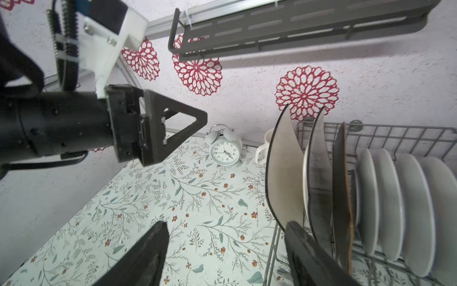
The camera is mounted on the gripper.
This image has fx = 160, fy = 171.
Horizontal side of the fingertips where the white mug appears: right
Relative to the gripper, the white alarm clock is on the left.
